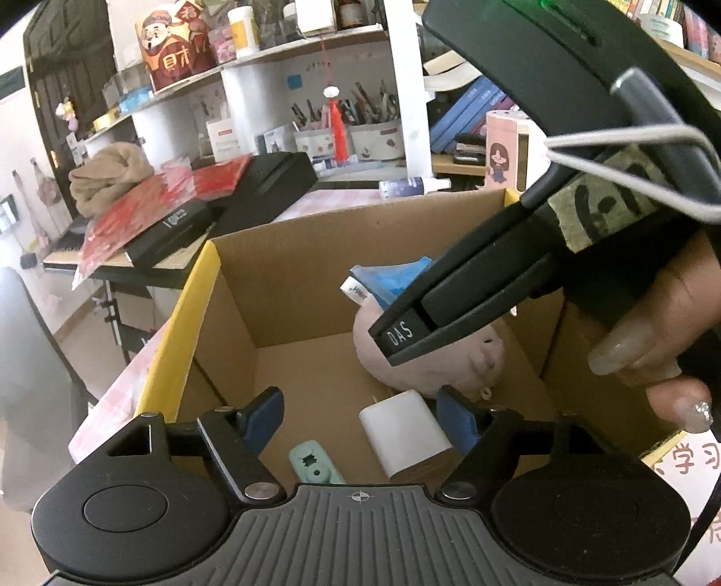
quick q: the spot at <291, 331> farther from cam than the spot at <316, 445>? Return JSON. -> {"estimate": true}
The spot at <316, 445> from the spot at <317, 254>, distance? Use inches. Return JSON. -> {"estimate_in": 5.4}
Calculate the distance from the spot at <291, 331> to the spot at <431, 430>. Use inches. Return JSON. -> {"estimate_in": 6.1}
